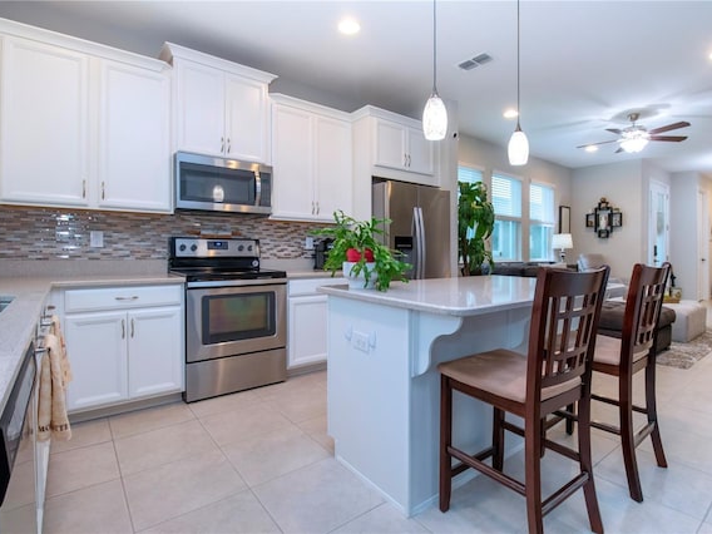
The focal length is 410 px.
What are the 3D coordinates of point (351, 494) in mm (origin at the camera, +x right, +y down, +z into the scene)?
(-19, 1011, 1809)

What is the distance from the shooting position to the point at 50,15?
9.22ft

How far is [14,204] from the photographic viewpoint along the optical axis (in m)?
2.49

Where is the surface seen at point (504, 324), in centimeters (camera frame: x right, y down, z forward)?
(75, 29, 203)

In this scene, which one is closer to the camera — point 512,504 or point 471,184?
point 512,504

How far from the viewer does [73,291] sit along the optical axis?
244 centimetres

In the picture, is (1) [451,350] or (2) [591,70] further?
(2) [591,70]

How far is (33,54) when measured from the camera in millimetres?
2509

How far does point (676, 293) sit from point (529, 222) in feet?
7.30

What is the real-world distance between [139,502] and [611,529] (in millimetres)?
1941

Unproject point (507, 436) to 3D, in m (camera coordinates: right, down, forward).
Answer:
(0.80, 0.90, 2.15)

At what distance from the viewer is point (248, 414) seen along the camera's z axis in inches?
106

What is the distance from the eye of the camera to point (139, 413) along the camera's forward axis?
8.93 ft

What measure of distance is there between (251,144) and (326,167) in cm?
76

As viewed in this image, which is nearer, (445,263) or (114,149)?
(114,149)

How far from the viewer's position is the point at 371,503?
68.8 inches

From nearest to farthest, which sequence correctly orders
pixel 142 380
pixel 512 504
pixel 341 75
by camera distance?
pixel 512 504 → pixel 142 380 → pixel 341 75

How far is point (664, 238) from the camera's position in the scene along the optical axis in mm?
7978

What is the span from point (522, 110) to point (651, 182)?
421cm

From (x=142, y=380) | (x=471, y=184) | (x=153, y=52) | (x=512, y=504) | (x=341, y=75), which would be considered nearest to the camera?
(x=512, y=504)

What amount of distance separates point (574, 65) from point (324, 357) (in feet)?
11.1

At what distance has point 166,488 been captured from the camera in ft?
6.15

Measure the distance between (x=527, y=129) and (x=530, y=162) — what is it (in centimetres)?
154
